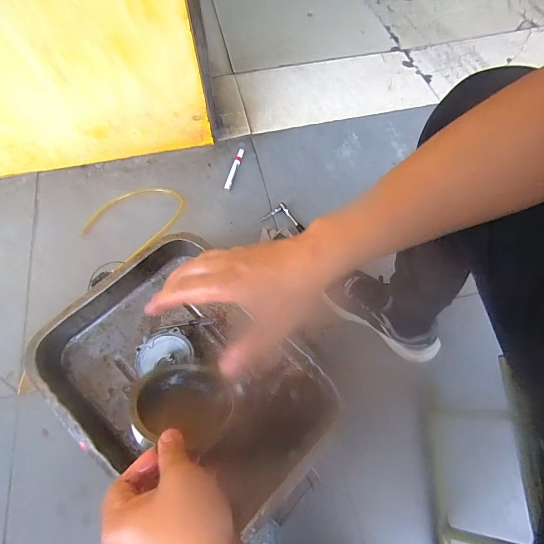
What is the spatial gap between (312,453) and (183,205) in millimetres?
633

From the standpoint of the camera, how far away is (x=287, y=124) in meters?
0.995

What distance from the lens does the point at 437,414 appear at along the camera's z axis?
0.643 m

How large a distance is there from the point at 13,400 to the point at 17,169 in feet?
2.004

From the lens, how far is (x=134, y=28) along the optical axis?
0.698m

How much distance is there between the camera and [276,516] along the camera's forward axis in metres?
0.582

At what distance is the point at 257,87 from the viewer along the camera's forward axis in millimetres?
1093

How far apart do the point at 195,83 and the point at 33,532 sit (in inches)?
37.23

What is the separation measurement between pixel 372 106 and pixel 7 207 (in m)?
1.063

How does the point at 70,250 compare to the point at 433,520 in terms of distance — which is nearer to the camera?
the point at 433,520

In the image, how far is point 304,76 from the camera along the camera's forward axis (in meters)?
1.086

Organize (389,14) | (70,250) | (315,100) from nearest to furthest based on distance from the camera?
(70,250) → (315,100) → (389,14)

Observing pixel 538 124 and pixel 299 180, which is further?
pixel 299 180

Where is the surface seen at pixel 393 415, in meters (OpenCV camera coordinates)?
(0.235, 0.276, 0.653)

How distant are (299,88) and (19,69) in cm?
72.0

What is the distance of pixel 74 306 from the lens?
607mm

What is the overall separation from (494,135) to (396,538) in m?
0.655

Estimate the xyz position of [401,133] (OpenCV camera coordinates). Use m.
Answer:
(0.360, -0.384, 0.939)

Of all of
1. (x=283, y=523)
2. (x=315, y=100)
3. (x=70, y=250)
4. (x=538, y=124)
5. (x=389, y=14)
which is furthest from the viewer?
(x=389, y=14)

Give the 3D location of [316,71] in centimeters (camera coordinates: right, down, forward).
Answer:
(14.4, -64.8, 109.2)

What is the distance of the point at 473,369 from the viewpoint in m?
0.643

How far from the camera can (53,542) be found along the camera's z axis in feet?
1.853

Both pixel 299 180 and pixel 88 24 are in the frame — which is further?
pixel 299 180
